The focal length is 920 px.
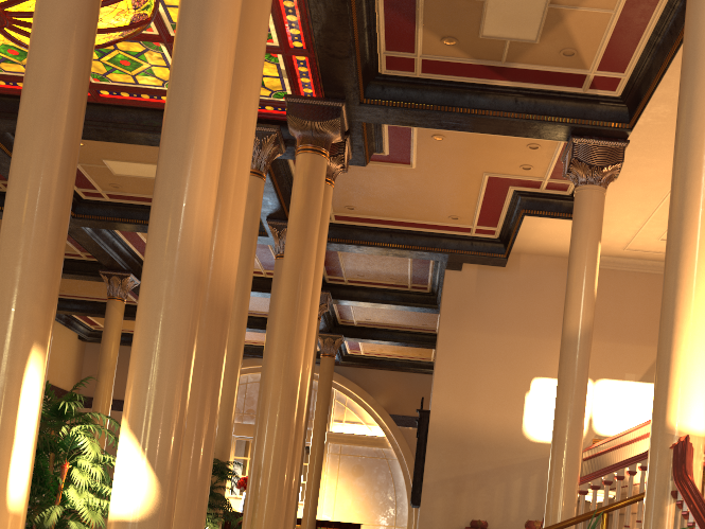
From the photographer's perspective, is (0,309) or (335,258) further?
(335,258)

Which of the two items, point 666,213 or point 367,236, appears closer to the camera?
point 666,213

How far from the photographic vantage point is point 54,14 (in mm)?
5721

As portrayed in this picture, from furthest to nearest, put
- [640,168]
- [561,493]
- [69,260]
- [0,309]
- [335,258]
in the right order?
[69,260] → [335,258] → [640,168] → [561,493] → [0,309]

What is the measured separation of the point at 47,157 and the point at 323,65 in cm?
483

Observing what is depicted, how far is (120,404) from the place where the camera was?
89.7 ft

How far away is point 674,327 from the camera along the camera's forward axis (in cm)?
589

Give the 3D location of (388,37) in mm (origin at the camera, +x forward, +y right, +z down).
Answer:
(9856, 348, -2220)

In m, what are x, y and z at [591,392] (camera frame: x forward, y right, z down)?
(15.34, 4.08, 2.14)

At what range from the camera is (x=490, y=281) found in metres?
16.2

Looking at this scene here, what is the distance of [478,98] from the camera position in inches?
416

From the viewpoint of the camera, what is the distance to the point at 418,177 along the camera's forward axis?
1328 centimetres

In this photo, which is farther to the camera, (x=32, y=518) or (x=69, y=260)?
(x=69, y=260)

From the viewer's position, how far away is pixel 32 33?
227 inches

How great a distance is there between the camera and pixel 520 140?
11.7 metres

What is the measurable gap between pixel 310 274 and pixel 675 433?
536 cm

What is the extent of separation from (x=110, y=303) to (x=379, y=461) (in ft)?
34.3

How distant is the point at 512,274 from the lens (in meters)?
16.2

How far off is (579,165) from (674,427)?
18.0ft

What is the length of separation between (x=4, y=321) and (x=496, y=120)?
6651mm

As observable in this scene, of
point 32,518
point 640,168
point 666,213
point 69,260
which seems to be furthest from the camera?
point 69,260

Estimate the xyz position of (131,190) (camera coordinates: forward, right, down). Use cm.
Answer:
(1522, -345, -110)

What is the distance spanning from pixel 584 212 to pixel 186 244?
635 centimetres
